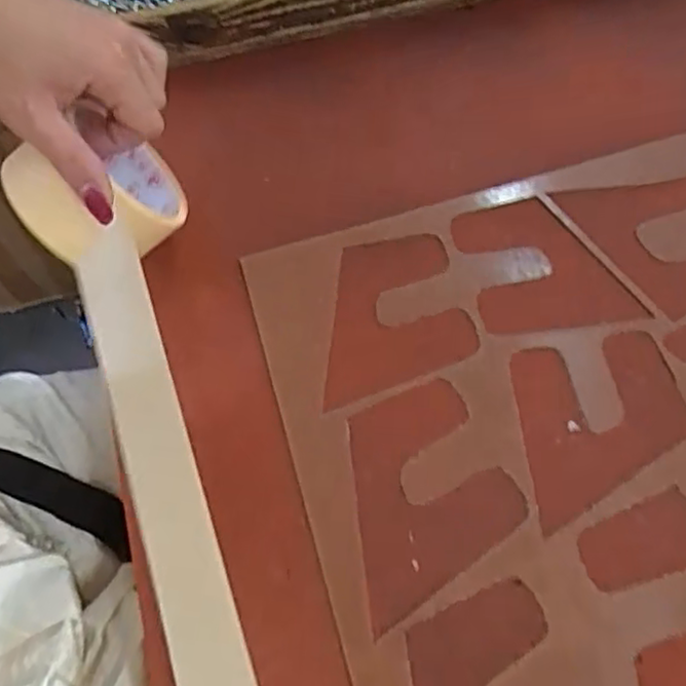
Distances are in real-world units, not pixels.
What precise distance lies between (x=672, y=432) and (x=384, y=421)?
155 mm

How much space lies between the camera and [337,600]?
352 millimetres

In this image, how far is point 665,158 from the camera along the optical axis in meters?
0.443

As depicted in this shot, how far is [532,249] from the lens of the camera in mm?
421

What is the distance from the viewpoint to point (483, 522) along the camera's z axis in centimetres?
36.6

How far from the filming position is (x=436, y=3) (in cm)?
49.8

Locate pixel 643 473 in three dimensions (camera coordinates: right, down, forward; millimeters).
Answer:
(157, 65, 368)

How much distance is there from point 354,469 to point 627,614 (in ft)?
0.478

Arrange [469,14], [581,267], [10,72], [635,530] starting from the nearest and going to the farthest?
[10,72] < [635,530] < [581,267] < [469,14]

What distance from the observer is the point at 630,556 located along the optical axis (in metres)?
0.355

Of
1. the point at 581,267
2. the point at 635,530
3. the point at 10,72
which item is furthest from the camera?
the point at 581,267

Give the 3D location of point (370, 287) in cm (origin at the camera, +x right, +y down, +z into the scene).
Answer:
(1.7, -3.7, 41.9)

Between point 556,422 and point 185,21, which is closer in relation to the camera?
point 556,422

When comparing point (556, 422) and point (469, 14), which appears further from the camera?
point (469, 14)

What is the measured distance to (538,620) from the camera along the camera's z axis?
1.145 feet

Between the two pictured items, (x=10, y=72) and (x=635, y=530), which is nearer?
(x=10, y=72)

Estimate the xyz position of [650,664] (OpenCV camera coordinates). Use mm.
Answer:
(141, 143, 336)

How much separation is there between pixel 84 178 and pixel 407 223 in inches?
7.88

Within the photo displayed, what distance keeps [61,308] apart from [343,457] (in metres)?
0.953

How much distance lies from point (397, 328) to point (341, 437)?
0.074 metres

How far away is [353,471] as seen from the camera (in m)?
0.373

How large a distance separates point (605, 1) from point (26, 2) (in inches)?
17.16

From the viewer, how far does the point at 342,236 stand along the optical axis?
0.431 meters
